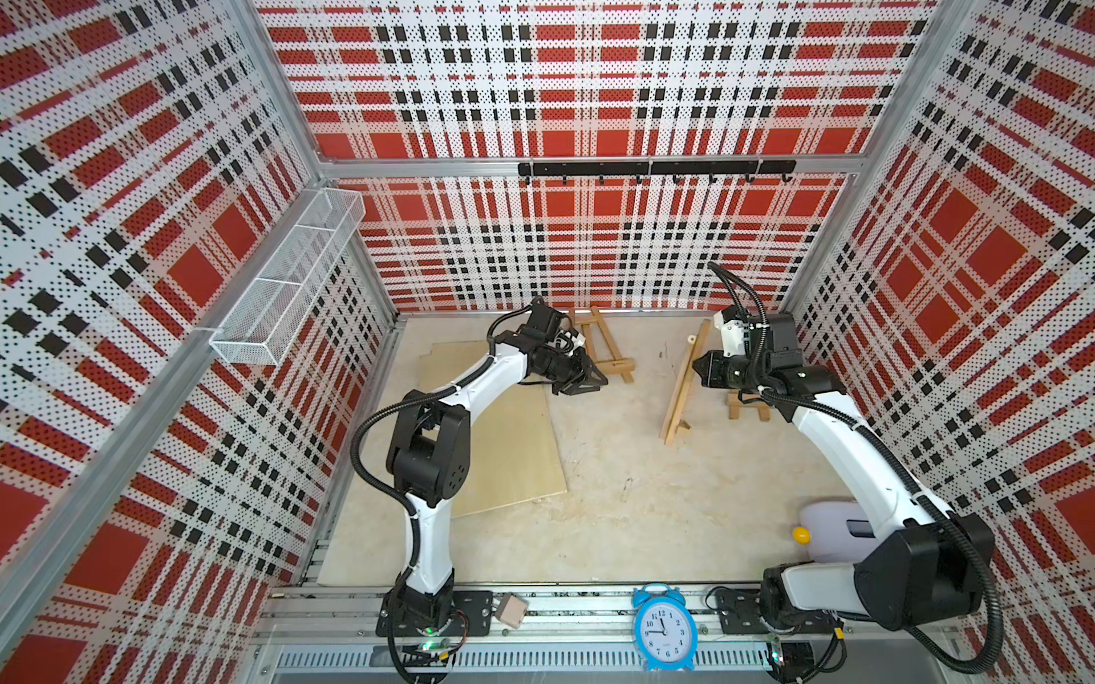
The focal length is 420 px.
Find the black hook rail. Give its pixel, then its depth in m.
(563, 167), 0.898 m
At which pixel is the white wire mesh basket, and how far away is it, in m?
(256, 328), 0.695 m
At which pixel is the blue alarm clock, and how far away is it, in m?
(668, 636), 0.703 m
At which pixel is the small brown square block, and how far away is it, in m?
(511, 610), 0.737 m
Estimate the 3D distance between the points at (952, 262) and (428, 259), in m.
1.13
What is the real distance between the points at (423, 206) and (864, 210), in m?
1.02
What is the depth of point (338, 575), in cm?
79.8
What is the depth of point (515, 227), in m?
1.07
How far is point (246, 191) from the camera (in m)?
0.73
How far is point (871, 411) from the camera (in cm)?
93.2
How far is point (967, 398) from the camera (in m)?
0.71
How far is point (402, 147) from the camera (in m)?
0.89
